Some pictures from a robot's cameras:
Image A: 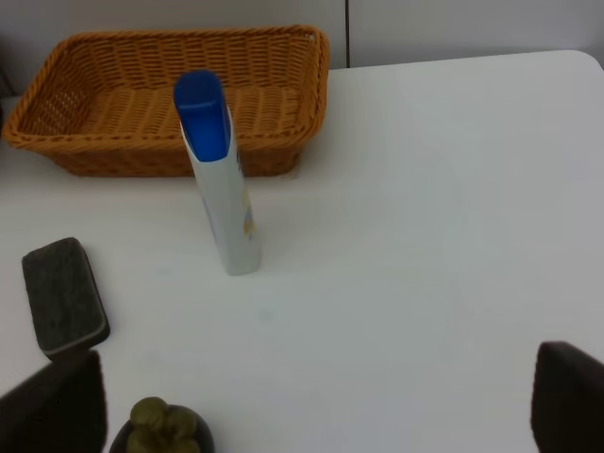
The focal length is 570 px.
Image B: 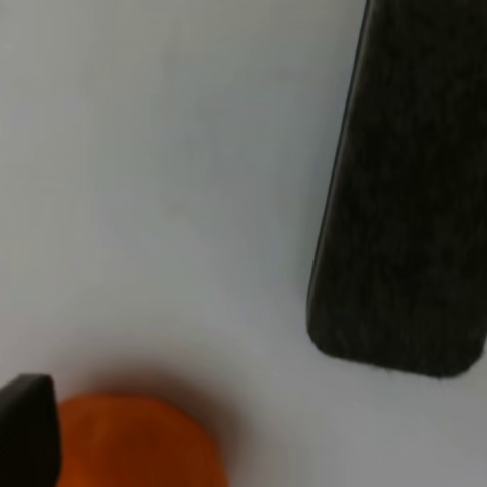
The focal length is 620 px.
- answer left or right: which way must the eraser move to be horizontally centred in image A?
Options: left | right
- right
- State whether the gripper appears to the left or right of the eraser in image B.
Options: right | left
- left
